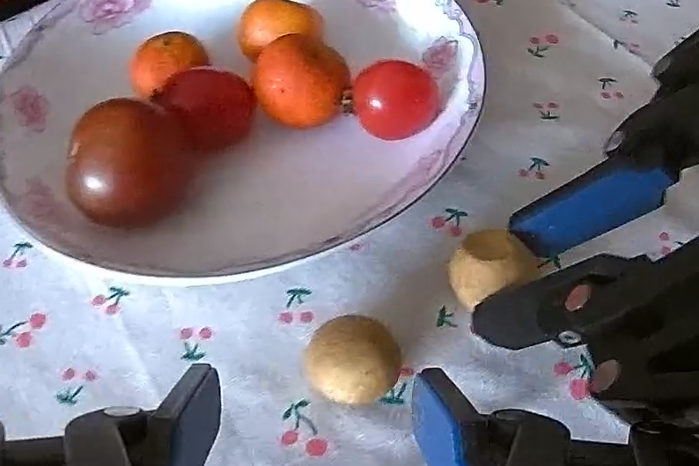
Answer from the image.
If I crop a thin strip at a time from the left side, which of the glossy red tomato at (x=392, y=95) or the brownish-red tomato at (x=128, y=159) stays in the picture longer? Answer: the glossy red tomato
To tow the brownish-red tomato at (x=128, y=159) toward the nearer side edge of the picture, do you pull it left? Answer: yes
